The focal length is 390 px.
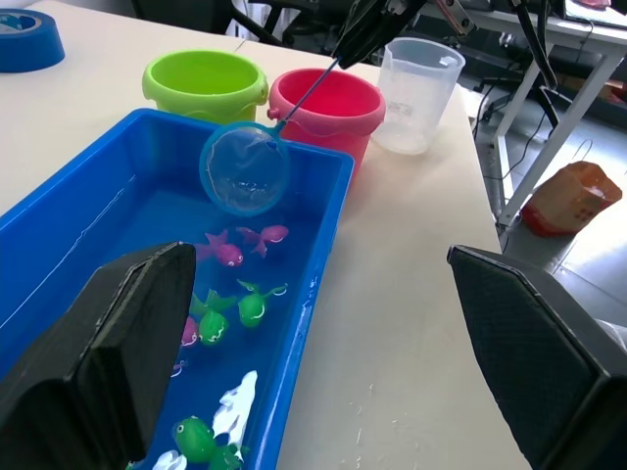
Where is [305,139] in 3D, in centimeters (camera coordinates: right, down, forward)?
(-0.6, -8.2, 33.4)

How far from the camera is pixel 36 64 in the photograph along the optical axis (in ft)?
1.739

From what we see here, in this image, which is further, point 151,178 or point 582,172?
point 582,172

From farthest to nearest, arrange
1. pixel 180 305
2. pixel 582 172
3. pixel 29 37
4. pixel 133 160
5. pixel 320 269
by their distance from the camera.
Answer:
pixel 582 172 > pixel 29 37 > pixel 133 160 > pixel 320 269 > pixel 180 305

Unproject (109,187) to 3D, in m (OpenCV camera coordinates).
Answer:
(-0.161, -0.038, 0.305)

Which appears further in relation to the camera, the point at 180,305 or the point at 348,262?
the point at 348,262

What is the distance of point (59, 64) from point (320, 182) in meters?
0.488

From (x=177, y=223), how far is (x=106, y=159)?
0.073 meters

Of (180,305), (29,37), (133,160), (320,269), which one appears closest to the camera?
(180,305)

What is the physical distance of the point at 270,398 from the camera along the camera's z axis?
0.167 m

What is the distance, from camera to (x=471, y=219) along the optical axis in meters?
0.409

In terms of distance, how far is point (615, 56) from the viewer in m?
0.991

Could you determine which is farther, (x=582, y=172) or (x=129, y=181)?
(x=582, y=172)

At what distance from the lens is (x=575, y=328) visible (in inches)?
2.42

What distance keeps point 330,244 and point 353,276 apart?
0.307ft

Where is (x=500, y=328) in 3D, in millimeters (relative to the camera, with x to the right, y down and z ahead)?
(38, 19, 78)

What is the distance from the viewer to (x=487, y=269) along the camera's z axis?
0.084 metres

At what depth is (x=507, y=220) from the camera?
4.666 feet

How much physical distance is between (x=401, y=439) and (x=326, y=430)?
46 mm

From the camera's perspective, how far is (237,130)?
0.959 feet

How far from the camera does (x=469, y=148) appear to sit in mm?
518

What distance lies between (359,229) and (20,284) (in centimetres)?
26.5

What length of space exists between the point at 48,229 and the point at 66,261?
30 millimetres
